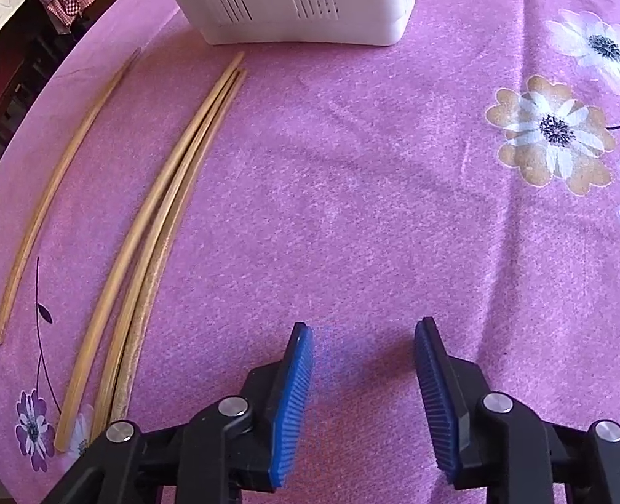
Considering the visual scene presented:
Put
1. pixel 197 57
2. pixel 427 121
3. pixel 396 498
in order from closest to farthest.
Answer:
pixel 396 498, pixel 427 121, pixel 197 57

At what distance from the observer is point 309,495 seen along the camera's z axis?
115 millimetres

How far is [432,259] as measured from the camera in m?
0.132

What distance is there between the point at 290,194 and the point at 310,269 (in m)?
0.035

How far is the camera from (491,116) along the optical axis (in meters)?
0.146

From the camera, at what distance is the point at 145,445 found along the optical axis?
6.8 cm

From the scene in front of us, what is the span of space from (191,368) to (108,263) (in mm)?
77

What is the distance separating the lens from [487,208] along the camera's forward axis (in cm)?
13.3

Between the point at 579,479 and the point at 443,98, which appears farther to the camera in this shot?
the point at 443,98

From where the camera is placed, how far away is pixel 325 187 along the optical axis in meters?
0.155

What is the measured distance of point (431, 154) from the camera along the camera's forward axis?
0.146 metres

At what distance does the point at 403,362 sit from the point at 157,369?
0.102m

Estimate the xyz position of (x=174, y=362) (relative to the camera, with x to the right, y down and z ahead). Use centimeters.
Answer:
(-5.8, 4.6, 14.8)

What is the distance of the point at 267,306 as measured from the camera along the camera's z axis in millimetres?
144

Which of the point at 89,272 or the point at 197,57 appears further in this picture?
the point at 197,57

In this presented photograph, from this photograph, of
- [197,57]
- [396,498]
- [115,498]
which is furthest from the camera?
[197,57]

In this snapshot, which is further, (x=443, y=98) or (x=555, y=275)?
(x=443, y=98)

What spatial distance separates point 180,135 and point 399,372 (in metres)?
0.161

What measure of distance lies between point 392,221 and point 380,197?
12mm

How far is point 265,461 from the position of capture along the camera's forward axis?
0.066m

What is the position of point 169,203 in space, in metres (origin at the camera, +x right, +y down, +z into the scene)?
(-0.068, -0.023, 0.172)

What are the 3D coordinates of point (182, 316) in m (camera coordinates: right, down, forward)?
(-0.055, 0.027, 0.154)

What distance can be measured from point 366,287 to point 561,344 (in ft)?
0.243
